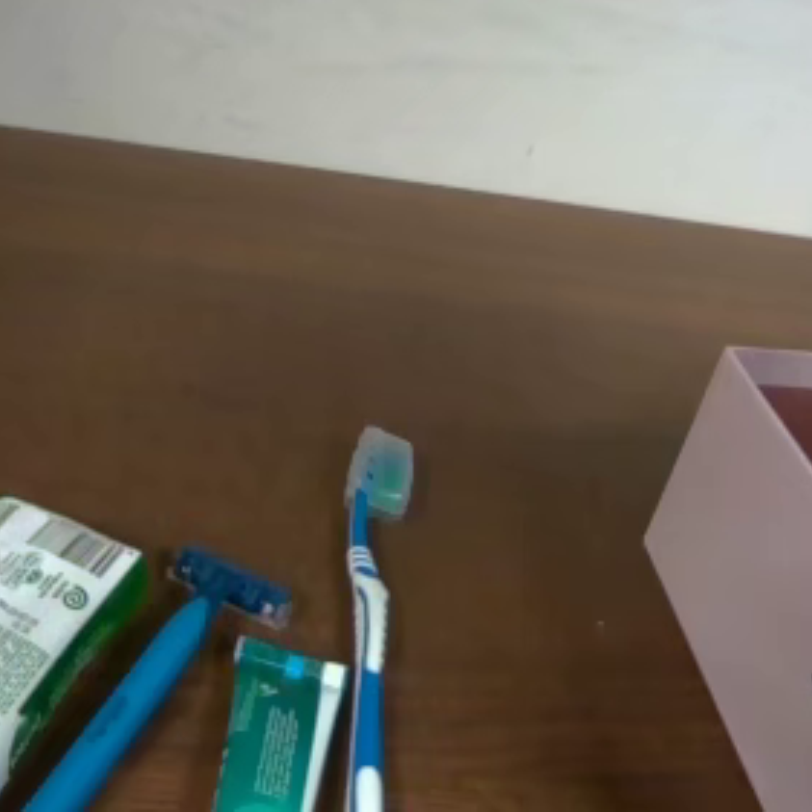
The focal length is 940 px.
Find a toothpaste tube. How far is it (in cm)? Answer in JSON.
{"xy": [290, 686], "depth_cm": 27.1}
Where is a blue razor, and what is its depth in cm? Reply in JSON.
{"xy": [226, 585], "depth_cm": 30.0}
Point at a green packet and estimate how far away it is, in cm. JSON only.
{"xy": [33, 593], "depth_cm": 25.7}
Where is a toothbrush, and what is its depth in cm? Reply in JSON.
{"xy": [379, 460], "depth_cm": 36.0}
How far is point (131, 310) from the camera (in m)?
0.444
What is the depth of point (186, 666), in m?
0.274
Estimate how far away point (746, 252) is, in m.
0.627
